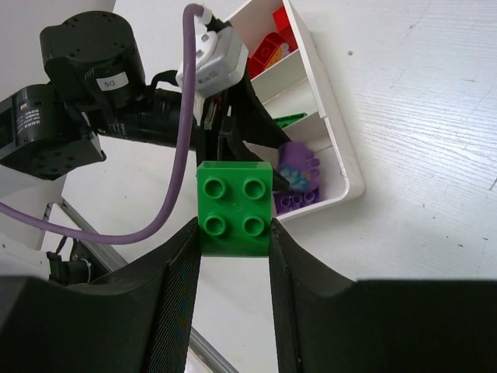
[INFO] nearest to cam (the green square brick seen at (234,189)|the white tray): green square brick
